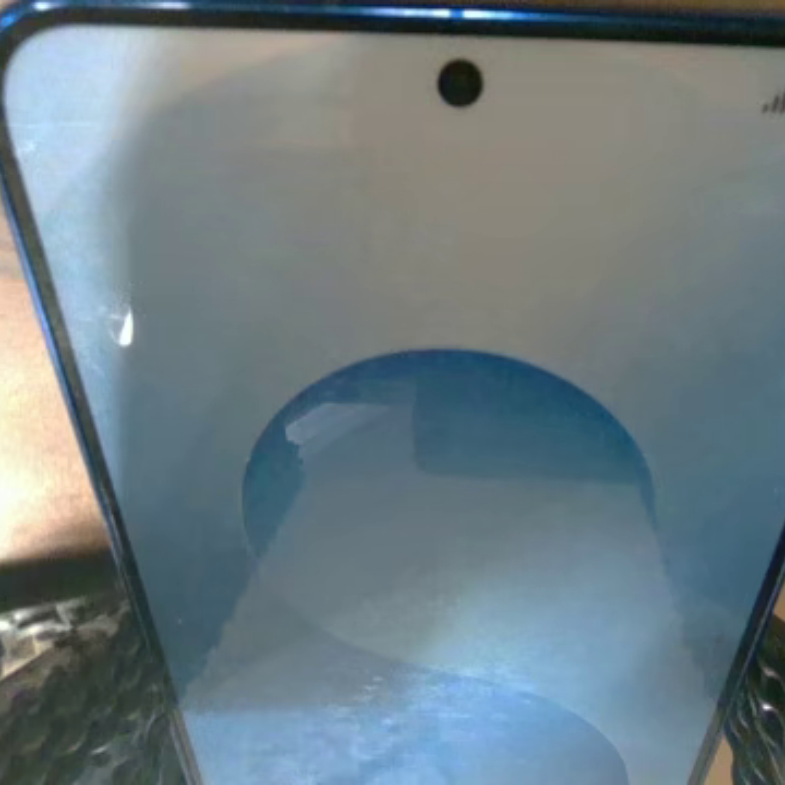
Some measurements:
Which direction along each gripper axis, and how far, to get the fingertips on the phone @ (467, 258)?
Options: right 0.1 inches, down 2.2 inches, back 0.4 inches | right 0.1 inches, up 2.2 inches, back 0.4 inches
right 0.1 inches, up 2.2 inches, back 0.4 inches

